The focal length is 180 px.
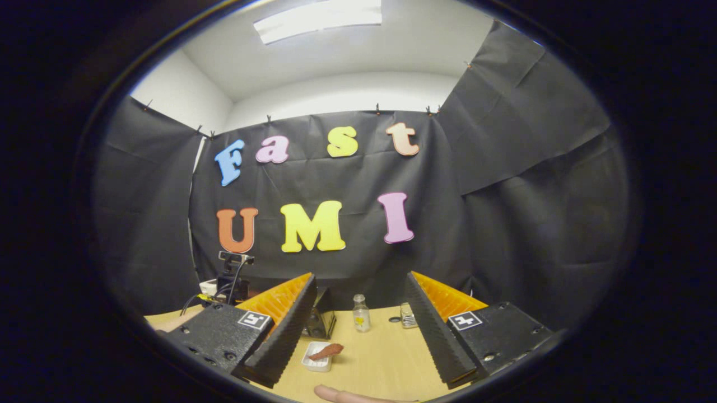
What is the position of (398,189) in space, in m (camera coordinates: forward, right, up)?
(1.003, 0.219, 0.103)

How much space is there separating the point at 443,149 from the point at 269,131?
1.215 metres

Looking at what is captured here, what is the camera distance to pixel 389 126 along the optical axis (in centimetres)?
112.4

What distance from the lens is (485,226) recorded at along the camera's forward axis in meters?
0.757

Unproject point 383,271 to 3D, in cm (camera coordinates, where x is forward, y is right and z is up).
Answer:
(89.6, 12.8, -40.5)

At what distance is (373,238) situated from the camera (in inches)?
36.93

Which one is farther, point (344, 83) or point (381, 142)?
point (344, 83)

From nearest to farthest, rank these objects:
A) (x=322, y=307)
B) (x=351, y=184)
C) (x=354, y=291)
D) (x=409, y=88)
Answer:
1. (x=322, y=307)
2. (x=354, y=291)
3. (x=351, y=184)
4. (x=409, y=88)

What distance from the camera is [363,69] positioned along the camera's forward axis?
1722 millimetres

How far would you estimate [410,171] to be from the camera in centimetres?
102.3

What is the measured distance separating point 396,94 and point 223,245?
2194mm

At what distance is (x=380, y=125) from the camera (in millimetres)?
1134

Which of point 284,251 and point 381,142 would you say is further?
point 381,142

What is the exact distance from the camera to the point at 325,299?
0.593 metres

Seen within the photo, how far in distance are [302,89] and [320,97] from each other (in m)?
0.383

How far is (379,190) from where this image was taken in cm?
101.2

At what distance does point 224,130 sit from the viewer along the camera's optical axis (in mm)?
1578

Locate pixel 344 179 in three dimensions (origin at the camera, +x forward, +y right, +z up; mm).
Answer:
(1029, -90, 171)

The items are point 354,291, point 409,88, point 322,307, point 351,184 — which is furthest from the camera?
point 409,88

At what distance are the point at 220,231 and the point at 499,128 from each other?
169.6 cm

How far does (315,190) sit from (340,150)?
33.0 centimetres

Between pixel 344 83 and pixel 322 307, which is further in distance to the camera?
pixel 344 83

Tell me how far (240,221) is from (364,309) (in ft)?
2.954
